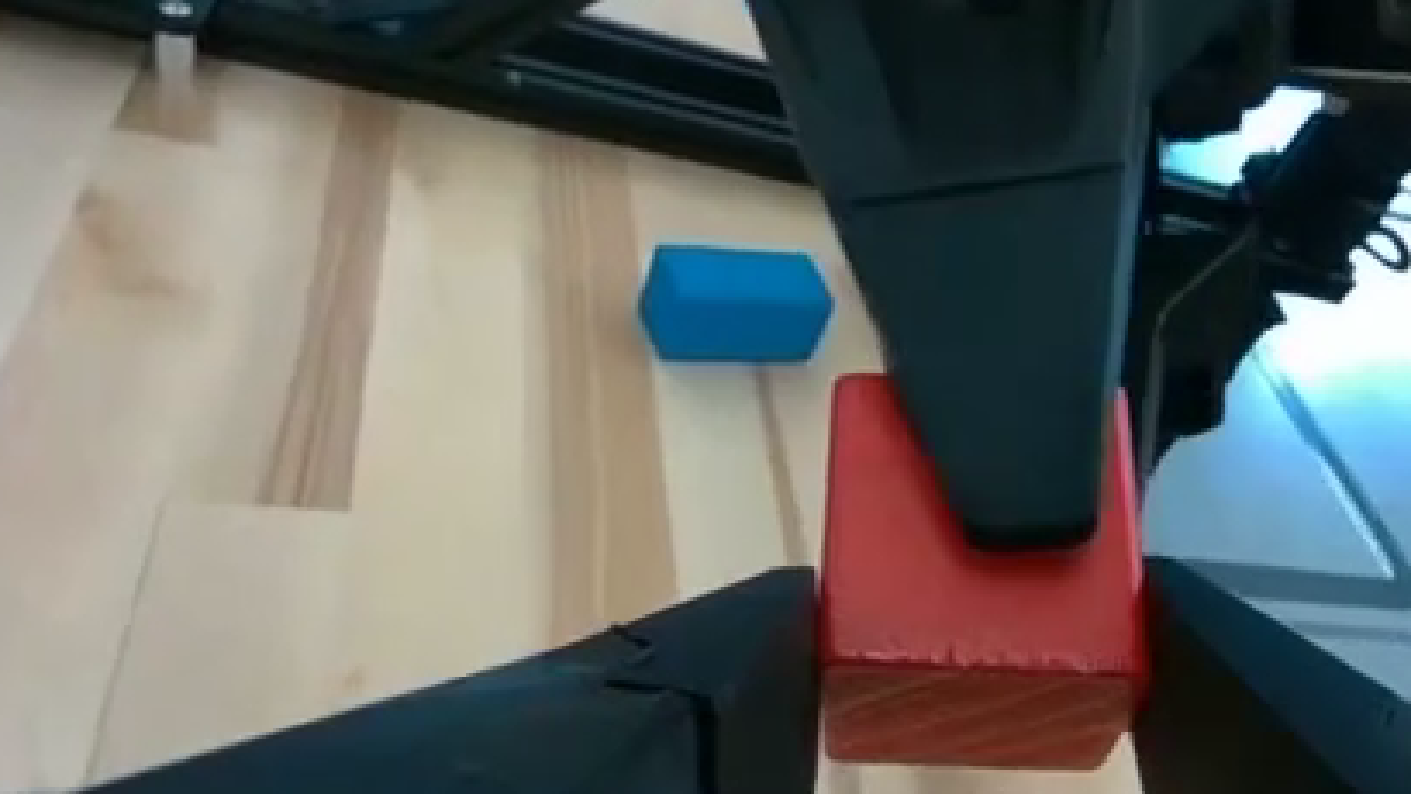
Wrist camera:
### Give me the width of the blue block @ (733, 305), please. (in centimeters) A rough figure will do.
About 4 cm.

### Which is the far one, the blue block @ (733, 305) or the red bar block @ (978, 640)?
The blue block.

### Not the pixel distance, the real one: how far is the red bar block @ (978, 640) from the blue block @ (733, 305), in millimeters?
About 304 mm.

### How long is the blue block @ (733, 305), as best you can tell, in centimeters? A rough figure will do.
About 7 cm.

